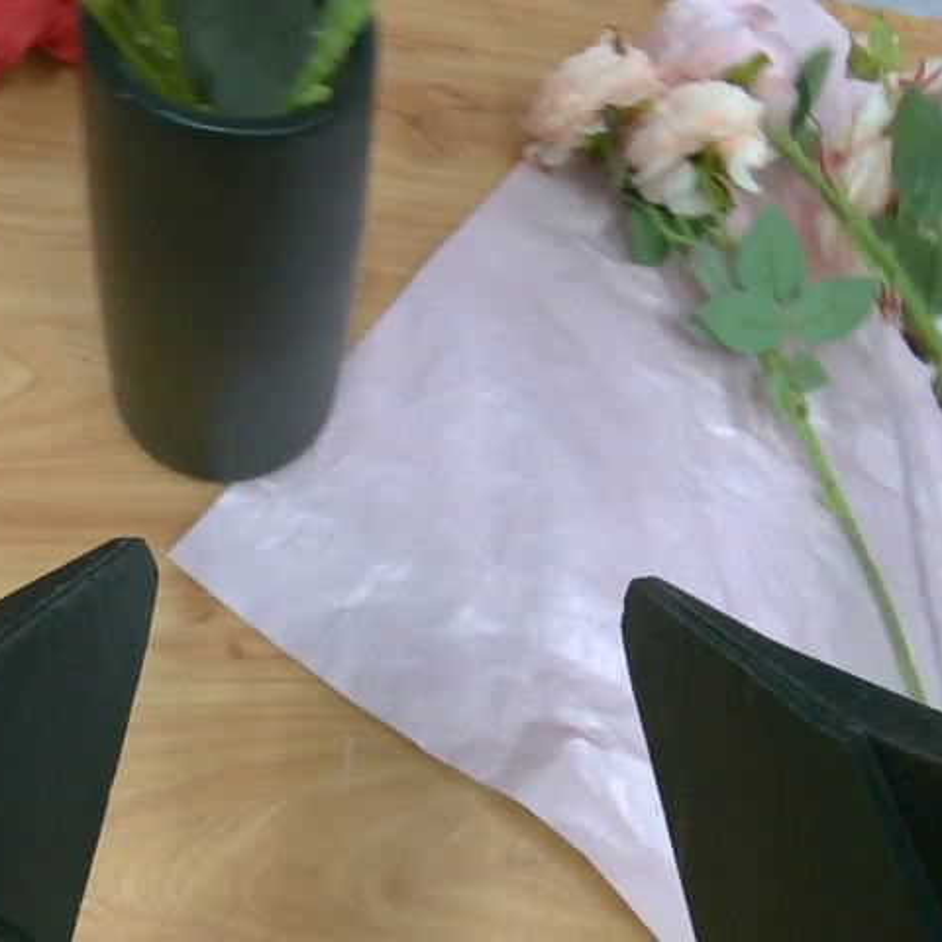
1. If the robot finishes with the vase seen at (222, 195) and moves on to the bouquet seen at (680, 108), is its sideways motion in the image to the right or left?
right
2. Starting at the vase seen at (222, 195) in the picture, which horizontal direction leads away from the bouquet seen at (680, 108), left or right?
left
